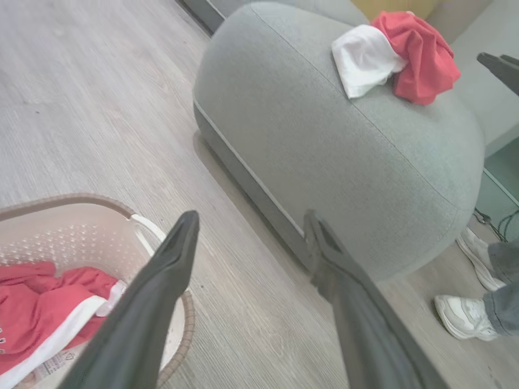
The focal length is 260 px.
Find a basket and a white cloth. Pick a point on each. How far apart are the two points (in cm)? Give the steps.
Basket: pixel (74, 230), depth: about 34.2 cm
White cloth: pixel (367, 60), depth: about 40.8 cm
Difference in the image plane: about 48.4 cm
Depth difference = 40.8 - 34.2 = 6.6 cm
Distance = sqrt(difference in the image plane^2 + depth difference^2) = sqrt(48.4^2 + 6.6^2) = 48.8 cm
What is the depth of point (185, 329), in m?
0.288
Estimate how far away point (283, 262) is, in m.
0.600
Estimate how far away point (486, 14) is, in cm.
133.6
